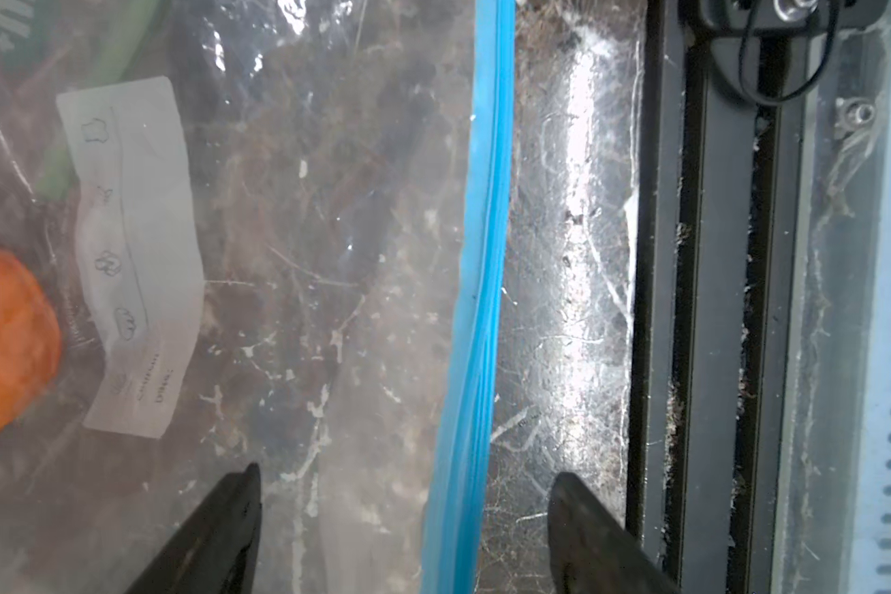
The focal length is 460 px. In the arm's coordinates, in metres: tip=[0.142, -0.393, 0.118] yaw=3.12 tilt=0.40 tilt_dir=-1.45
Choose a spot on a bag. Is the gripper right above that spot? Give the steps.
Bag: at (189, 107)
Going straight down, the gripper lands at: (415, 337)
Error right in the picture ~ -0.098 m
Error up in the picture ~ 0.095 m
Picture right, in the arm's axes = (cos(yaw), sin(yaw)) = (cos(3.12), sin(3.12)) = (-1.000, 0.022)
Picture up, in the arm's axes = (-sin(yaw), cos(yaw)) = (-0.022, -1.000)
Move = error right * picture right + error up * picture up = -0.098 * (-1.000, 0.022) + 0.095 * (-0.022, -1.000) = (0.096, -0.097) m
Target = tip + move = (0.142, -0.393) + (0.096, -0.097) = (0.238, -0.490) m
Distance to move = sqrt(0.096**2 + (-0.097)**2) = 0.136 m
Lined up (within 0.02 m)? 0.136 >= 0.02, so no
